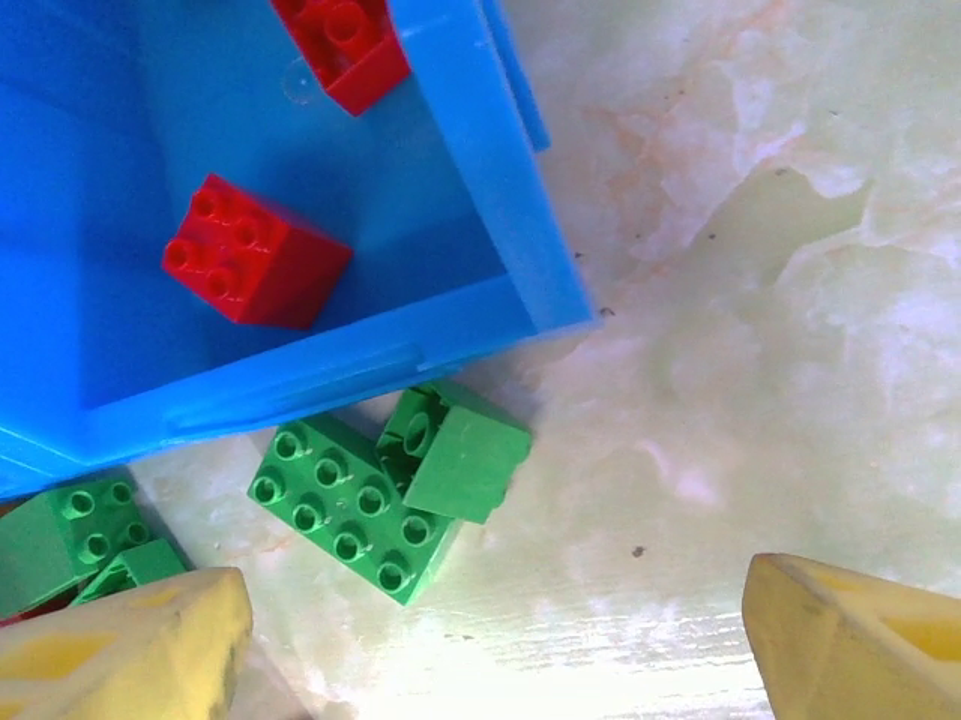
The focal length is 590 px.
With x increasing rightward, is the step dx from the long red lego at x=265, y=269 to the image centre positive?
yes

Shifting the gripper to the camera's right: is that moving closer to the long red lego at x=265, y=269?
no

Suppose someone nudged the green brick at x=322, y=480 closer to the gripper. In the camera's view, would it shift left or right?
right

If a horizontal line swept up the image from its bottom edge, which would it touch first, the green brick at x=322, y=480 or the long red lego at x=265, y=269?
the green brick

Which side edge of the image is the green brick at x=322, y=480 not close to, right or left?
right

